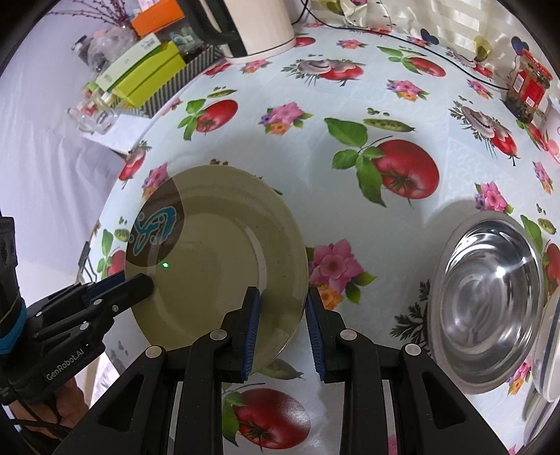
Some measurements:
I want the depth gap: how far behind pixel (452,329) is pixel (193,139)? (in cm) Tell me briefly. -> Roughly 13.1 cm farther from the camera.
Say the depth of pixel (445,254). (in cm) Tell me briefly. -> It's roughly 10.2 cm from the lens.
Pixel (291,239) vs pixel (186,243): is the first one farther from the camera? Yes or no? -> No.
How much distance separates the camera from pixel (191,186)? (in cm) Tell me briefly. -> Approximately 14.6 cm.
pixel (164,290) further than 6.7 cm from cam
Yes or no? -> Yes.
